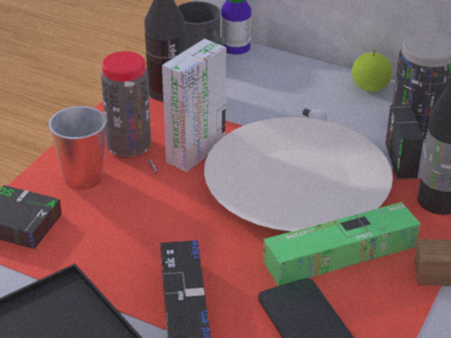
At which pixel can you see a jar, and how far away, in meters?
[126,104], 1.324 meters

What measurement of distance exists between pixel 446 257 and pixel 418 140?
0.20 metres

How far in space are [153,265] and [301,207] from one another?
0.22m

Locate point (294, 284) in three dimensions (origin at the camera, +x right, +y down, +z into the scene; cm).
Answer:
(8.3, 13.9, 117.4)

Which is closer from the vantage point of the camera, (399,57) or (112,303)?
(112,303)

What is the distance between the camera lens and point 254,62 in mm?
1600

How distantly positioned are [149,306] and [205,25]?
54.7 cm

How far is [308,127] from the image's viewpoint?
1418 mm

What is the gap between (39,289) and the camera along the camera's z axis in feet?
3.84

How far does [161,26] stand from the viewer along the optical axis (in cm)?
142.4

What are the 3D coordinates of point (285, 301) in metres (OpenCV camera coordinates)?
(0.071, 0.157, 1.150)

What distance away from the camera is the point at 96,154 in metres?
1.30

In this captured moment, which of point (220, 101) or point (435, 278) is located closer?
point (435, 278)

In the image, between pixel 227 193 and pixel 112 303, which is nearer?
pixel 112 303

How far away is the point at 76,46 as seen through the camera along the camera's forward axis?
10.221ft

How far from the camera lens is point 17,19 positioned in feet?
10.67

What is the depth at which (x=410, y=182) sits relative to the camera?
1347 millimetres

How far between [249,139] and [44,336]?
0.44 m
